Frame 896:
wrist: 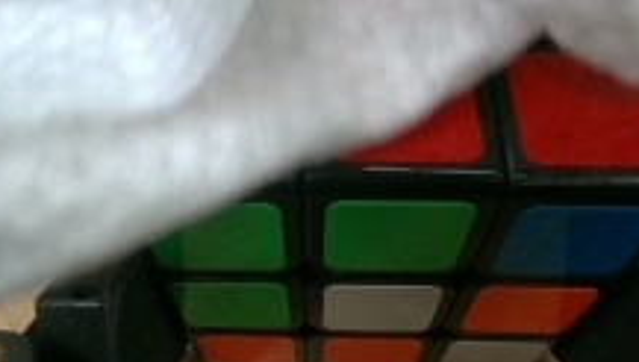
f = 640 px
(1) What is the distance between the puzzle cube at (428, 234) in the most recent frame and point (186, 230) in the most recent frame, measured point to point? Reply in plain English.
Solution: I'd say 2.4 centimetres.
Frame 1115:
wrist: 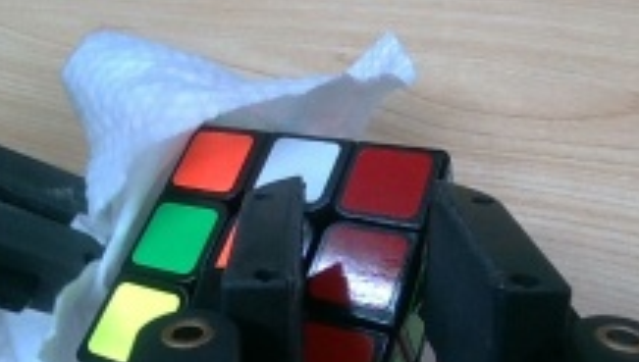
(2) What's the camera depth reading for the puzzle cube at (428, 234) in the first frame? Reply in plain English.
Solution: It's roughly 6.4 centimetres from the lens.
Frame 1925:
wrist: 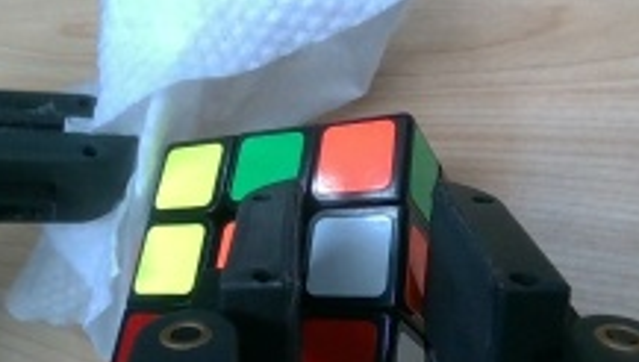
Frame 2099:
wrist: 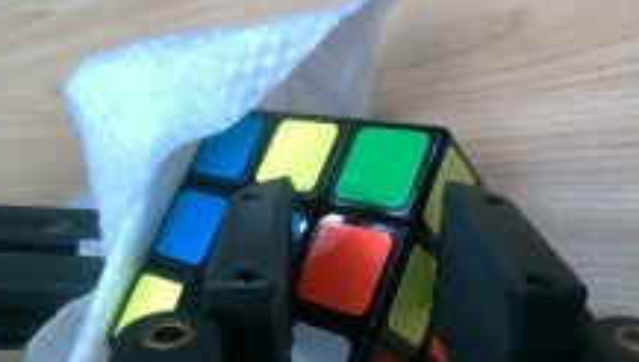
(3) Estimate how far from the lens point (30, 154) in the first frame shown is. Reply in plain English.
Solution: That's 6.2 centimetres.
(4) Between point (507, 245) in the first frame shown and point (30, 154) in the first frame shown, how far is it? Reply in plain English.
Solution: That's roughly 4.8 centimetres.
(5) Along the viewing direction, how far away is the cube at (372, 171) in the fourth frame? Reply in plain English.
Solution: It's 9.8 centimetres away.
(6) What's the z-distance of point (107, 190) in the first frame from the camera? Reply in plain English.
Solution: About 6.3 centimetres.
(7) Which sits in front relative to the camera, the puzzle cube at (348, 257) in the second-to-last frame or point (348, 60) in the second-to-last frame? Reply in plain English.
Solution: The puzzle cube at (348, 257) in the second-to-last frame is closer.
